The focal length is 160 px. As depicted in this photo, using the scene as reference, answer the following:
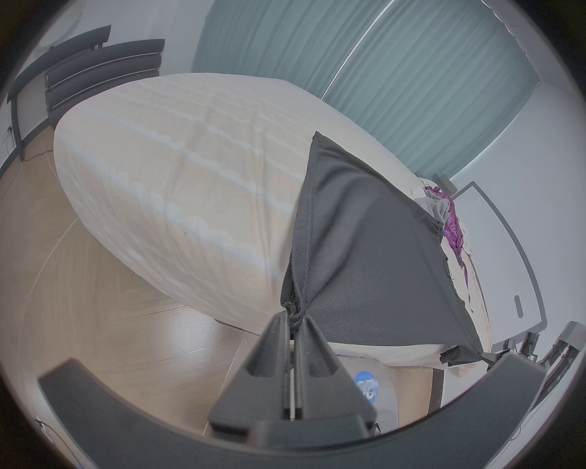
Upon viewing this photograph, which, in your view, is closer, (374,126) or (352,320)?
(352,320)

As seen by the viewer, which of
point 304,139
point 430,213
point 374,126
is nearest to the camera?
point 304,139

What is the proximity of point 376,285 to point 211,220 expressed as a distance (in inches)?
8.29

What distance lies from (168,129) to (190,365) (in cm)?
56.5

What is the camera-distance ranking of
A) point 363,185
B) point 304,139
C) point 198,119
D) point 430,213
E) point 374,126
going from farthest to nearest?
point 374,126, point 430,213, point 304,139, point 363,185, point 198,119

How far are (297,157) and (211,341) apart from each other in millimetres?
552

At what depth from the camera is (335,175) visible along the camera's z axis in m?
0.265

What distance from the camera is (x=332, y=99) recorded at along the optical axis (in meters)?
1.256

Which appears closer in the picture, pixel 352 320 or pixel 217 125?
pixel 352 320

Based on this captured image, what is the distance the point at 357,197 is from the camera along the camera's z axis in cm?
25.5

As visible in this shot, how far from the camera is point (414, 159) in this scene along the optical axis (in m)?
1.430

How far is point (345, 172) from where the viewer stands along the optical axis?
28.6cm

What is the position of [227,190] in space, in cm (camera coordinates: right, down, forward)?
(-7.2, -4.9, 16.6)

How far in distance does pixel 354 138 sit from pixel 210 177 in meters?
0.716

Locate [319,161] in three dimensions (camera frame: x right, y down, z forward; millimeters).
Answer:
(50, -136, 276)

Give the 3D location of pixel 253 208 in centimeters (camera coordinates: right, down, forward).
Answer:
(-4.3, -2.8, 17.0)

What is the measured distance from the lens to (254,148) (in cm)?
22.7

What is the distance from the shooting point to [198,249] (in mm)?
144

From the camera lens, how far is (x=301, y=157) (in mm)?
281

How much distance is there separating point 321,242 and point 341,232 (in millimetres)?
39

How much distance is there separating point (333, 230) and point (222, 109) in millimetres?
324

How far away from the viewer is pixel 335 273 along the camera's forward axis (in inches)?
6.59

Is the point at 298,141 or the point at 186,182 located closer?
the point at 186,182
